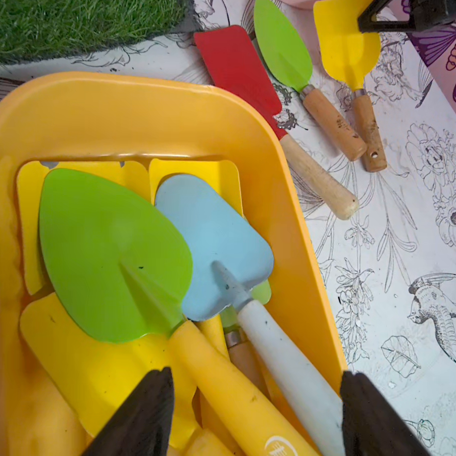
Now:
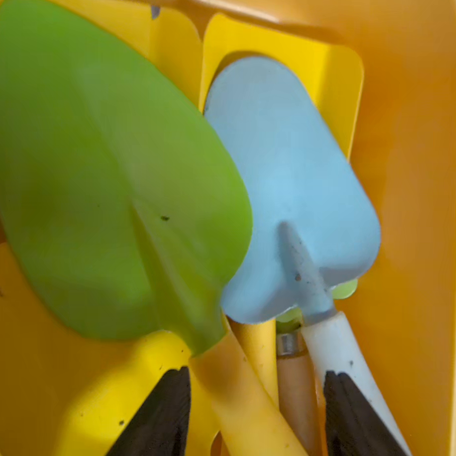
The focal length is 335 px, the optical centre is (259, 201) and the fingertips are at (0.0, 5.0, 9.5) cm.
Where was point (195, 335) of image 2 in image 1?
[170, 330]
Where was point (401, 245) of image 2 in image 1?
[285, 257]
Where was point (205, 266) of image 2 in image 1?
[169, 290]
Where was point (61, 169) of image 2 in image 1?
[82, 246]
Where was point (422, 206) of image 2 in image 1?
[284, 227]
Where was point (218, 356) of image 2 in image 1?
[187, 340]
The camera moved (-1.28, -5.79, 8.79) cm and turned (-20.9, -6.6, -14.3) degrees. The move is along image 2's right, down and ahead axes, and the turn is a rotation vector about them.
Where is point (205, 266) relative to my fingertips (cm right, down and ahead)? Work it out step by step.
Same point in image 1: (169, 290)
Lens distortion: small
With the camera's turn undone = (169, 290) rotated by (20.9, 6.6, 14.3) degrees = (207, 147)
Shift in y = 147 - 266 = -119 px
Pixels from centre = 147 - 201 = -54 px
Depth = (focal length * move down - pixels from centre * move ahead) / shift = (335 * (-5.79) - (-54) * 8.79) / (-119) = (-1939.65 - (-474.66)) / (-119) = -1464.99 / (-119) = 12.3 cm
Right of the camera ≈ -2.0 cm
Down from the camera ≈ 2.2 cm
From the fingertips = (right, down, depth) - fingertips = (-2.0, 2.2, 12.3) - (0.0, 5.0, 9.5) = (-2.0, -2.8, 2.8) cm
Between the fingers? no
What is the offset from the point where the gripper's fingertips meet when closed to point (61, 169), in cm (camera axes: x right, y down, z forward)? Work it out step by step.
Same point in image 1: (82, 246)
Lens distortion: small, but non-square pixels can throw off triangulation
Depth ≈ 9.7 cm
Right of the camera = (x - centre x) * depth / focal length = (61 - 259) * 9.7 / 335 = -5.7 cm
Down from the camera = (y - centre y) * depth / focal length = (169 - 201) * 9.7 / 335 = -0.9 cm
From the fingertips = (right, down, depth) - fingertips = (-5.7, -0.9, 9.7) - (0.0, 5.0, 9.5) = (-5.7, -5.9, 0.2) cm
Between the fingers? no
